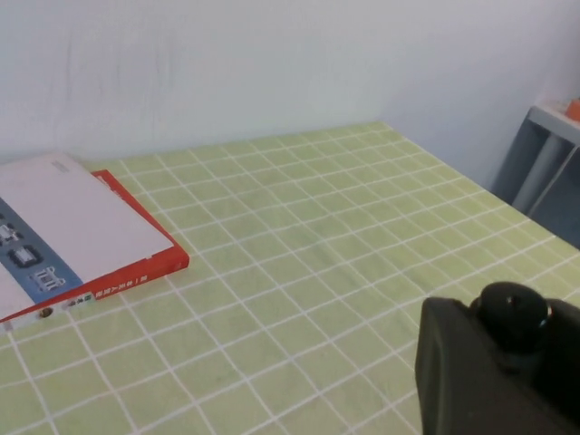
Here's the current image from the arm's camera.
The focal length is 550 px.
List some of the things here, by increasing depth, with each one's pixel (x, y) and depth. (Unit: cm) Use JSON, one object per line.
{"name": "red book", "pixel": [174, 258], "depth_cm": 53.2}
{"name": "gray table", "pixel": [551, 117], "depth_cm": 122.6}
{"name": "orange object", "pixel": [573, 111], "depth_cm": 123.0}

